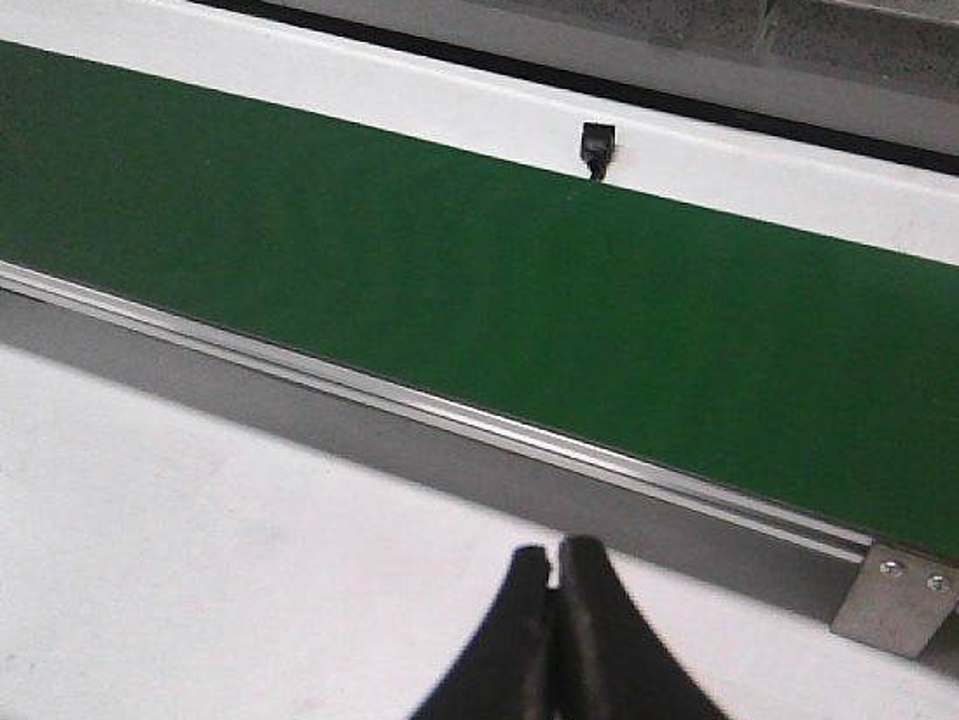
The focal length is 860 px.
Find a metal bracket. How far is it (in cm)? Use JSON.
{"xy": [902, 595], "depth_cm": 30.5}
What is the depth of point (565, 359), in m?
0.35
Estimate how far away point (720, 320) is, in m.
0.36
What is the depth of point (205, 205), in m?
0.41
